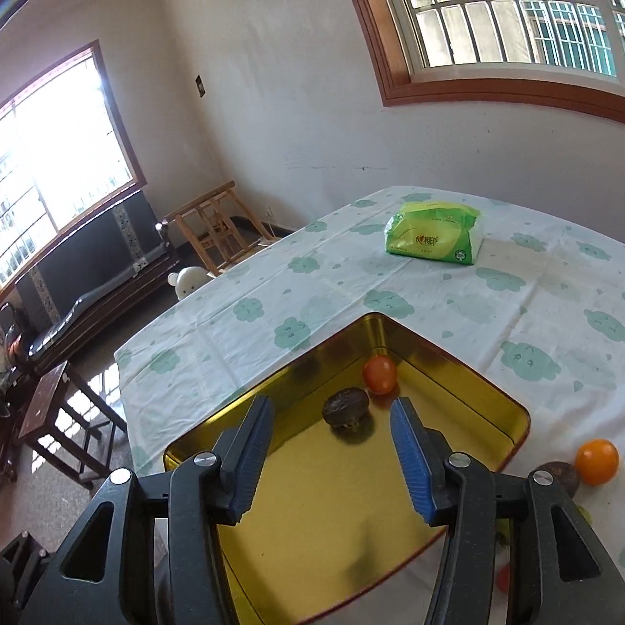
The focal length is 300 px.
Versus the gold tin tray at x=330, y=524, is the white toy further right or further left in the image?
left

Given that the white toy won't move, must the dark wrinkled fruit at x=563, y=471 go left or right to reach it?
left

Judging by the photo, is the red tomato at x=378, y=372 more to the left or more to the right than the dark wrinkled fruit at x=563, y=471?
left

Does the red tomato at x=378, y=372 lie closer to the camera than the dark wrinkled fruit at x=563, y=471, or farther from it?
farther

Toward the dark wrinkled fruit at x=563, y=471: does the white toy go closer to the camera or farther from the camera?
closer

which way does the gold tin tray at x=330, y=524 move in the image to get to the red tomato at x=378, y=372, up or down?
up

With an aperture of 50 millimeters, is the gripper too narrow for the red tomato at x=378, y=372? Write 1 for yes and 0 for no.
0

